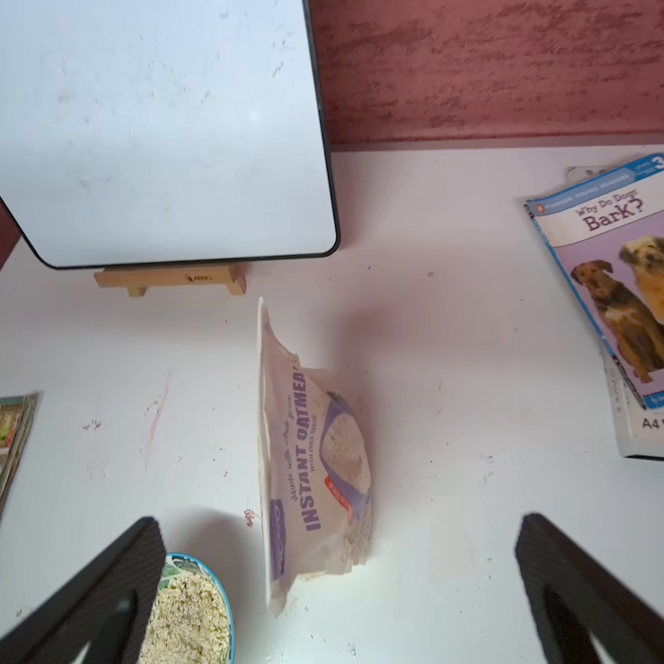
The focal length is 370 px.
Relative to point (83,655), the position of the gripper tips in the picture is higher.
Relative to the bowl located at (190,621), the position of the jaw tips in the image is higher.
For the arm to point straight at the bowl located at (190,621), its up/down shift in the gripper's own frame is 26.1 cm down.
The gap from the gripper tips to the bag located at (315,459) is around 14.4 cm.
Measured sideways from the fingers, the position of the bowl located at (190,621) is 12.4 cm to the left.
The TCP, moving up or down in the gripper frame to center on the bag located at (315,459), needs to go 8.8 cm down.
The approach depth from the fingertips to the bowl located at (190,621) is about 11.4 cm.
